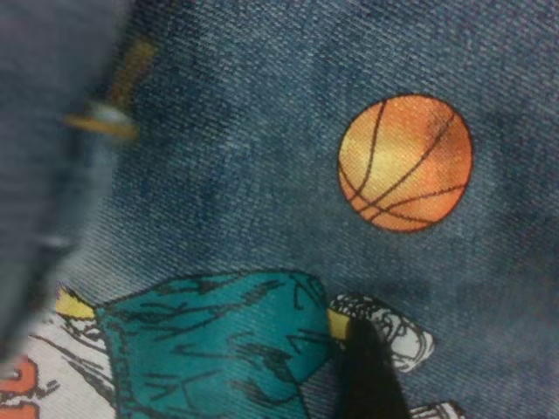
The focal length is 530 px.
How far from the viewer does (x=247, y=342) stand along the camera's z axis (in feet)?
0.373

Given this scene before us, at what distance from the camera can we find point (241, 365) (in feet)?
0.333

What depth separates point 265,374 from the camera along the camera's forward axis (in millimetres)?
99
